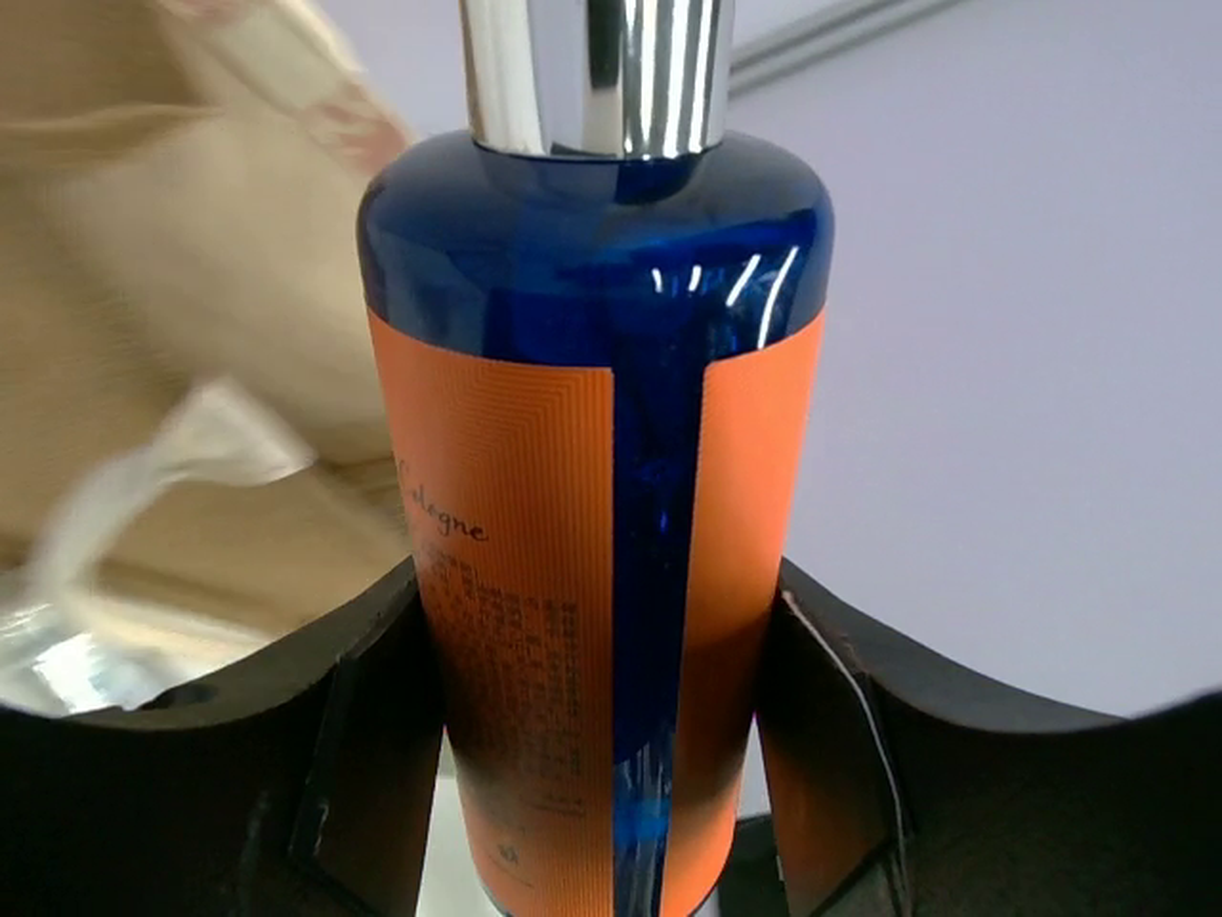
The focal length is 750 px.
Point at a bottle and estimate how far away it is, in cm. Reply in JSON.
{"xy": [596, 266], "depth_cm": 7.3}
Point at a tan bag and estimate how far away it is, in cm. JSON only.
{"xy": [193, 144], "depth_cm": 29.4}
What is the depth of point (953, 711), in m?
0.068
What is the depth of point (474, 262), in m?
0.075
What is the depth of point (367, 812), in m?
0.089
